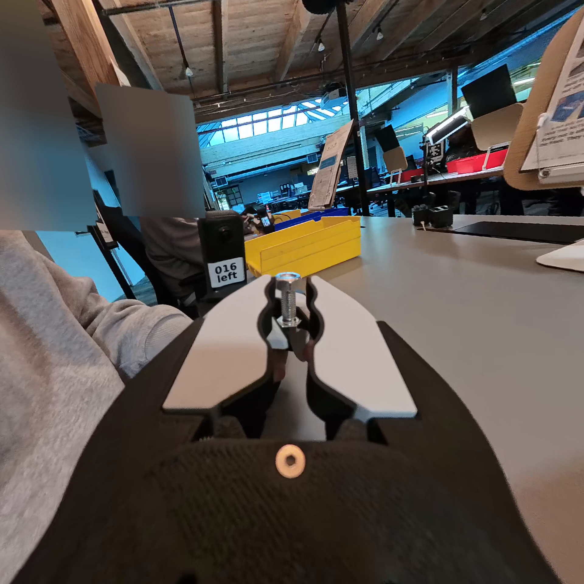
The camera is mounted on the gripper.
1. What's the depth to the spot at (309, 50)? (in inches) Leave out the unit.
184.0
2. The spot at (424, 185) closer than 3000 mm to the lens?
Yes
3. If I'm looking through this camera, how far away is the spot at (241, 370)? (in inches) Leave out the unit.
2.9
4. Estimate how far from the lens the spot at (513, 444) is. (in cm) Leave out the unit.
17.7
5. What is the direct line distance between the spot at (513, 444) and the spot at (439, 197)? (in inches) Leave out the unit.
101.4
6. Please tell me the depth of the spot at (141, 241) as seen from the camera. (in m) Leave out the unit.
1.030
